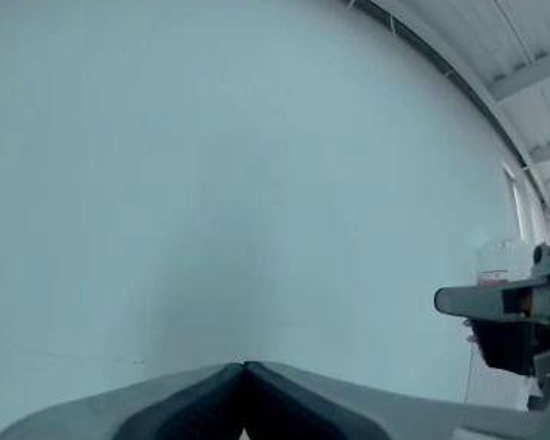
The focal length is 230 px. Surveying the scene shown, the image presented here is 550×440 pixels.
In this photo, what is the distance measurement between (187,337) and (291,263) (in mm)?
290

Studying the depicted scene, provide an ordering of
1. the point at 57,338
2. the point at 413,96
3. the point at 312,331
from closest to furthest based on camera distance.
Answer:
the point at 57,338, the point at 312,331, the point at 413,96

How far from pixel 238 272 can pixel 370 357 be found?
472mm

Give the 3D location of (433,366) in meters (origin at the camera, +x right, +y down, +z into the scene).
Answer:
(0.640, 0.545, 0.725)

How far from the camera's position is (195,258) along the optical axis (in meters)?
0.458

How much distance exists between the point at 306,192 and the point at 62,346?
0.664 m

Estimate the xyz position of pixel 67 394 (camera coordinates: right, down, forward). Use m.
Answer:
(-0.399, 0.329, 0.267)

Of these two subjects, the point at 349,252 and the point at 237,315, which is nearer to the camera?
the point at 237,315

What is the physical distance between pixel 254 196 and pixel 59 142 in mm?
466

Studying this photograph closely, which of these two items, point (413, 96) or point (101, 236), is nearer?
point (101, 236)

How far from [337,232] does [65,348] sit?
69.5 centimetres

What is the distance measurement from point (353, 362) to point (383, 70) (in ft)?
4.176

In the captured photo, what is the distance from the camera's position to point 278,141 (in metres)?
0.630

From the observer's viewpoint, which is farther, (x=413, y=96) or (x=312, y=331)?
(x=413, y=96)

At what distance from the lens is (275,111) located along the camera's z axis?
653 mm

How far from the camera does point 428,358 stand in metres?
0.717

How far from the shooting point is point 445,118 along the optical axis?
1276 mm

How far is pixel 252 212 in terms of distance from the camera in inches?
21.35

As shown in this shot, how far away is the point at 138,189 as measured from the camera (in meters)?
0.441

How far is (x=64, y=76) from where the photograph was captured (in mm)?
415

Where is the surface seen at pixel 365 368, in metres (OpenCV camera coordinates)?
(0.273, 0.418, 0.578)

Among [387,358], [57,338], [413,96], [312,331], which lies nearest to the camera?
[57,338]

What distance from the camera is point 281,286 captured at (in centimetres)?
52.8
